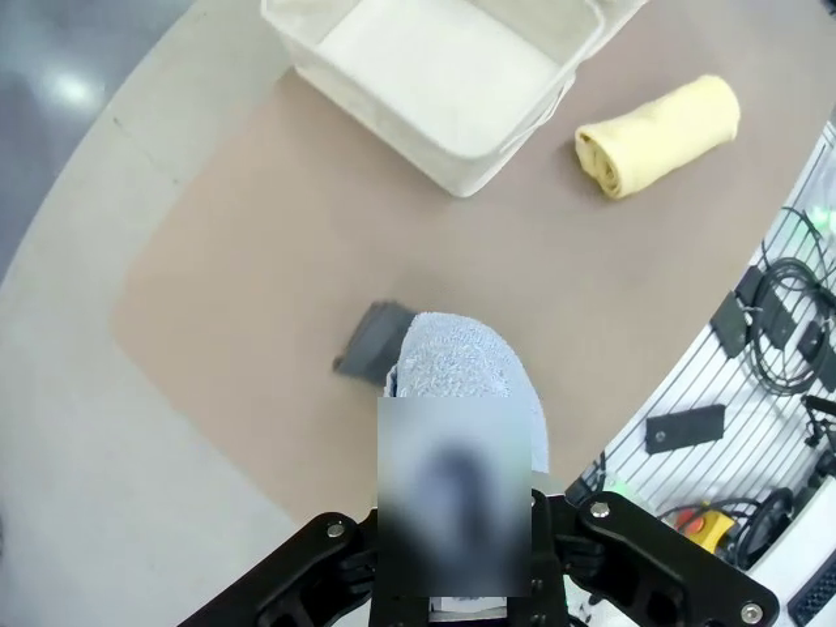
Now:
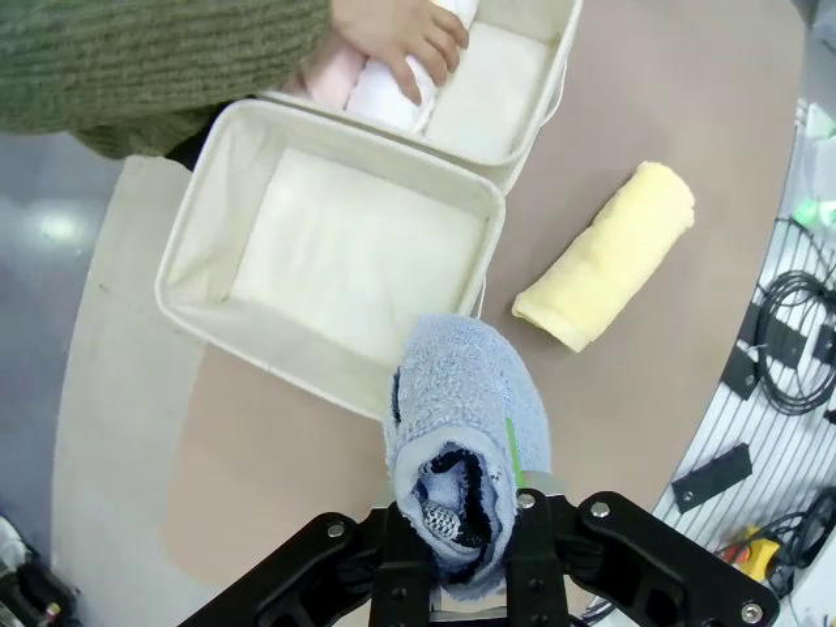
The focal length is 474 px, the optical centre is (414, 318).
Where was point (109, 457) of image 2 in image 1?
[59, 293]
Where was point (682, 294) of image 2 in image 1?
[711, 202]
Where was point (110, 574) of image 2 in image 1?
[18, 419]
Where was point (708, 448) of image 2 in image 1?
[689, 395]
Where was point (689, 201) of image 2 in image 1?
[736, 115]
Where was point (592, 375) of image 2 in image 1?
[620, 239]
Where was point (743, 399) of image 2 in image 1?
[731, 356]
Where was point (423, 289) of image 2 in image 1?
[490, 106]
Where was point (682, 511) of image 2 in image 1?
[651, 452]
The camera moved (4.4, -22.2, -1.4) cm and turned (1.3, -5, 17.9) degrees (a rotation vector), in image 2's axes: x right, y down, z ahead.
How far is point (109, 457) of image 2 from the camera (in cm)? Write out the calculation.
Match in image 1: (59, 293)
Lens distortion: too large to triangulate
Estimated depth ≈ 157.1 cm
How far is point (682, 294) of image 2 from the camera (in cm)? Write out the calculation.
Match in image 1: (711, 202)
Lens distortion: too large to triangulate
Estimated depth ≈ 49.2 cm
